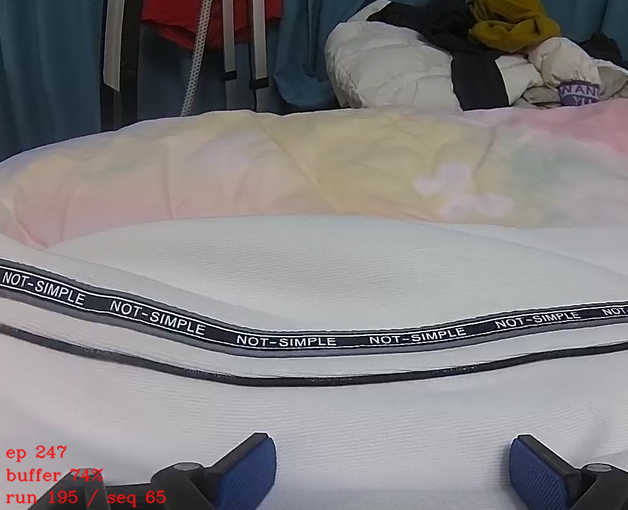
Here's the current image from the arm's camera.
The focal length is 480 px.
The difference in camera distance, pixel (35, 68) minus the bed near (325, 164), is 1055 mm.
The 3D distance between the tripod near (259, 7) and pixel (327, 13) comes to 281 mm.
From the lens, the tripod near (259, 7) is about 1213 mm away.
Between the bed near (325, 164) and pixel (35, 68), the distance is 1627 mm.
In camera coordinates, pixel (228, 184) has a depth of 364 mm.
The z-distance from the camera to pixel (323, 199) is 372 mm.
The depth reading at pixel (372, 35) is 1178 mm.
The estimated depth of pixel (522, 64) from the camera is 987 mm.
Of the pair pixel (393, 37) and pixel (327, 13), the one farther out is pixel (327, 13).
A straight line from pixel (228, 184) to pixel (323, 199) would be 75 mm long.
